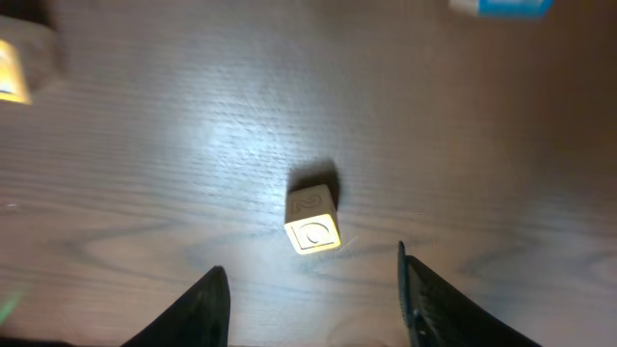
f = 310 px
[INFO] the cube at 311,222 width estimate: 0.033 m.
[INFO] the cube at 311,222 observed depth: 0.192 m.
